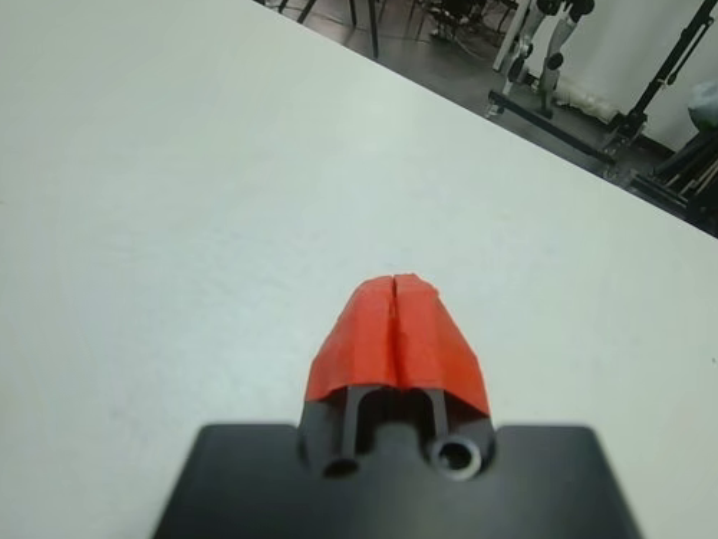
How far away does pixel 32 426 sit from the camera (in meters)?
0.16

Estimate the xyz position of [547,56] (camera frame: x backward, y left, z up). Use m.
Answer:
(-2.899, -1.236, 1.378)

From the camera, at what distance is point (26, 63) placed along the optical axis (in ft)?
1.19

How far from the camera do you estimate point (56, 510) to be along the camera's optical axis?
0.14 m

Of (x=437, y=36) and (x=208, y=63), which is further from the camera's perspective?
(x=437, y=36)

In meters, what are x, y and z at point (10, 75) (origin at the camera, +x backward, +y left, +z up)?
(-0.345, 0.253, 0.140)

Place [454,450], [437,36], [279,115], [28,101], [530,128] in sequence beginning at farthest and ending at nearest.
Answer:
[437,36], [530,128], [279,115], [28,101], [454,450]

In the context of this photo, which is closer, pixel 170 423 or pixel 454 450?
pixel 454 450

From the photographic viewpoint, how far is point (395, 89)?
525 millimetres

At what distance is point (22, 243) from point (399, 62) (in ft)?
10.11

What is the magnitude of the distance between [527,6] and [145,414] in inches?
143.42

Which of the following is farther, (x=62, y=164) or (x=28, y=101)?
(x=28, y=101)

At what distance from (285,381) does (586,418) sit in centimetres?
16.7

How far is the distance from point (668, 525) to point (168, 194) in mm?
335

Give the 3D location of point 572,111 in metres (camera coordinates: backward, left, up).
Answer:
(-3.141, -1.538, 1.132)

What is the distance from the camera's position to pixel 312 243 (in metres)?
0.28

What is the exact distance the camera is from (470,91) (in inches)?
116.32

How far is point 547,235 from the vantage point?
367mm

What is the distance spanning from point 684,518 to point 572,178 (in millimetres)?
365

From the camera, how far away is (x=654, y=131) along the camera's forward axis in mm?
2899

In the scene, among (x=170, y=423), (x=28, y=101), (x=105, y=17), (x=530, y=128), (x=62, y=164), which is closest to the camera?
(x=170, y=423)

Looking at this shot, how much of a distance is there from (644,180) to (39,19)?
253.7 cm

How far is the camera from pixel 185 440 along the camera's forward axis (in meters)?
0.17
